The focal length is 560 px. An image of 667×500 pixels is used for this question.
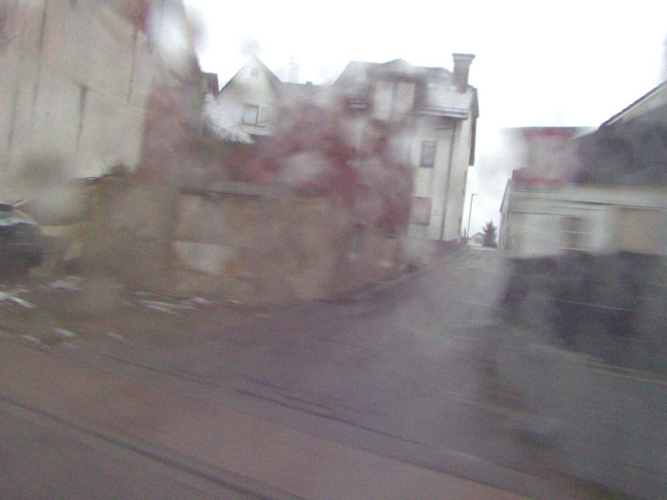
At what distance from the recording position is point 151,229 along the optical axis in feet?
37.3

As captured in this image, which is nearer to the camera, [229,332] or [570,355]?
[570,355]

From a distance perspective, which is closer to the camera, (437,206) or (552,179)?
(552,179)

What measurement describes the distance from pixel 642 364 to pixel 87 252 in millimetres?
10652

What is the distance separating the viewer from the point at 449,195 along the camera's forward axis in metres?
27.7

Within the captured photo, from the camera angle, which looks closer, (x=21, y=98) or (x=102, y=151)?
(x=21, y=98)

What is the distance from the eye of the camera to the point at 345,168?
11.5 m

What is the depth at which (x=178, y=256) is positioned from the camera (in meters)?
11.2

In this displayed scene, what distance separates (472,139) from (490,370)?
9.40 feet

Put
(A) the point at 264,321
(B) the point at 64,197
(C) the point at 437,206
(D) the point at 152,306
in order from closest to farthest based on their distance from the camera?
(A) the point at 264,321, (D) the point at 152,306, (B) the point at 64,197, (C) the point at 437,206

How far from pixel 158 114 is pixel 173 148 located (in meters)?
0.77

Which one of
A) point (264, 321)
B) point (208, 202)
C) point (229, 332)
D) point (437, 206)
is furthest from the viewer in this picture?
point (437, 206)

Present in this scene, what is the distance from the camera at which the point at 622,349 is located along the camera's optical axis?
389cm

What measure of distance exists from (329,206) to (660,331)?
24.8 feet

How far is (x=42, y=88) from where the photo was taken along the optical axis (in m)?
13.9

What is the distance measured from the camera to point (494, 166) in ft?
18.4

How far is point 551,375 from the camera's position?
4877 millimetres

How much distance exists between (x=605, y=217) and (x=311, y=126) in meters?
5.54

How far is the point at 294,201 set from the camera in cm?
1081

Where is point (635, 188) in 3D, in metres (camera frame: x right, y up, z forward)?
(5.03, 0.99, 9.12)

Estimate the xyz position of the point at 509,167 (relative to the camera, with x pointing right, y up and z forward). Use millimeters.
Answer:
(1775, 802, 5577)

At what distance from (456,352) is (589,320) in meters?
3.44

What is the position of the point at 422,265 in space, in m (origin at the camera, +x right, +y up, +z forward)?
(3.29, -0.56, 20.54)
